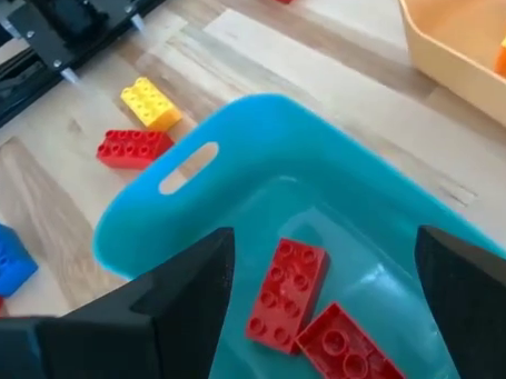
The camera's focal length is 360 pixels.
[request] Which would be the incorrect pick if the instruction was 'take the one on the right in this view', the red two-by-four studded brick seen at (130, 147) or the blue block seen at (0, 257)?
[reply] The blue block
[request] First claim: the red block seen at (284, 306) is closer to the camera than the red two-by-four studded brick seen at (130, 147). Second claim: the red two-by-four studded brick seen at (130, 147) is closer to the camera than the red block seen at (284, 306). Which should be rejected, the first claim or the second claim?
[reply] The second claim
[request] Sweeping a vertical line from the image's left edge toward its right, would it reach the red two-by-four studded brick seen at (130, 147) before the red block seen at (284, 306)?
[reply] Yes
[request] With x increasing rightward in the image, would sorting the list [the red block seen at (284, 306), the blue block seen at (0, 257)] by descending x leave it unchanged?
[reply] Yes
